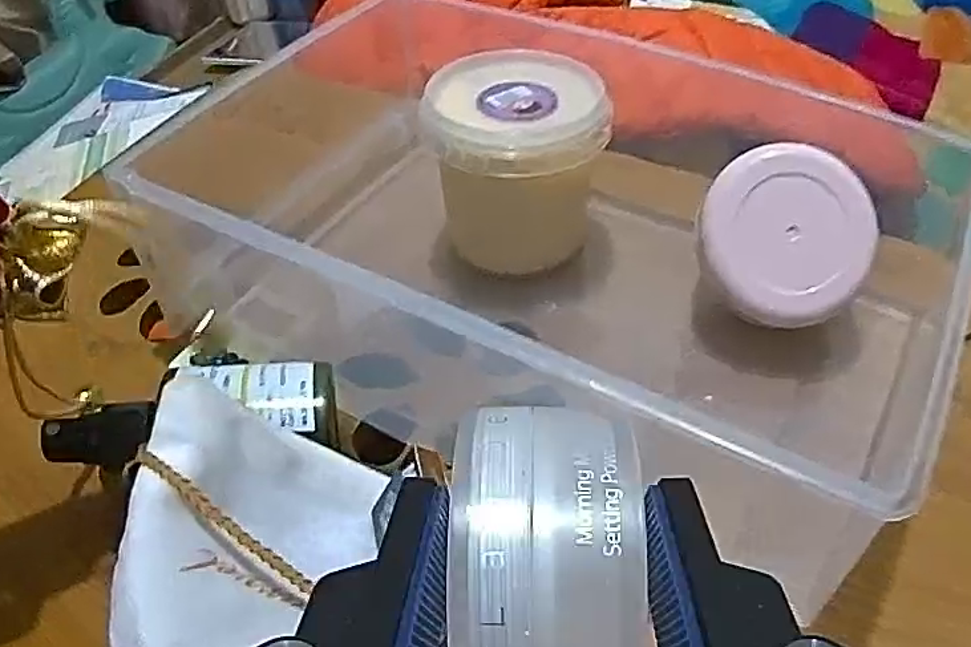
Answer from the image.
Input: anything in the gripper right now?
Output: a whitish round container with printed lettering
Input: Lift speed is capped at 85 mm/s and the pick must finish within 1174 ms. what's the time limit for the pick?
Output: 1174 ms
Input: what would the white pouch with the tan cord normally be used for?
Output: Carrying or storing small items.
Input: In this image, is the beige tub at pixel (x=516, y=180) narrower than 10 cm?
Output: Yes.
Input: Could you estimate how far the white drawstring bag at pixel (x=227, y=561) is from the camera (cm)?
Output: 16.3
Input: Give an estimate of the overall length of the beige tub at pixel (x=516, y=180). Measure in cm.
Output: 8.6
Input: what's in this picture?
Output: A gripper holds a whitish round container in front of a clear plastic bin with a beige tub and a pink-lidded container in it, on a cluttered wooden table.
